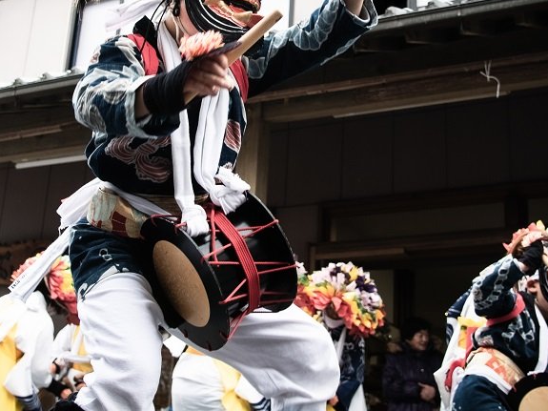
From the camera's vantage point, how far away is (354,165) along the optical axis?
8.97m

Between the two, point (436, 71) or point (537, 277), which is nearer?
point (537, 277)

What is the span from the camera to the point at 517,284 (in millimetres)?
4957

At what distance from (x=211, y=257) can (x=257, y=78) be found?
0.78 metres

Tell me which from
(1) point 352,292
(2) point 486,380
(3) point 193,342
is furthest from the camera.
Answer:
(1) point 352,292

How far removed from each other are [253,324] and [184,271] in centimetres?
36

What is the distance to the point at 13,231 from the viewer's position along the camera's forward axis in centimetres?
1040

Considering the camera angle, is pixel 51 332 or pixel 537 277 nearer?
pixel 537 277

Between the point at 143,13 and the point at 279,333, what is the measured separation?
120cm

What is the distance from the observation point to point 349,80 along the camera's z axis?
6880 mm

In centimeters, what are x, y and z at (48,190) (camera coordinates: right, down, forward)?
(-290, -20, 1043)

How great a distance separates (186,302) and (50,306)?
15.5 feet

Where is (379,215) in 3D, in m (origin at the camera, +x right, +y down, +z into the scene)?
(1.12, 0.11, 8.98)

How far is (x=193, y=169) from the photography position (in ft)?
8.53

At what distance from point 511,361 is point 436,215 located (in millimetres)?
4036

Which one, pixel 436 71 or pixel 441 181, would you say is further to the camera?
pixel 441 181

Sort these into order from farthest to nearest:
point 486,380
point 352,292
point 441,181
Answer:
point 441,181 > point 352,292 > point 486,380

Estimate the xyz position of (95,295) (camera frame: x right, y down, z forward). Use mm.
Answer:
(-546, 275, 2503)

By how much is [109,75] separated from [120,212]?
446 millimetres

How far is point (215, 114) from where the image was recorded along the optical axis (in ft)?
8.71

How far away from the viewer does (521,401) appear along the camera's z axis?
445 centimetres

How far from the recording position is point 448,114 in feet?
28.2

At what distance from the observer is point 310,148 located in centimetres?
928
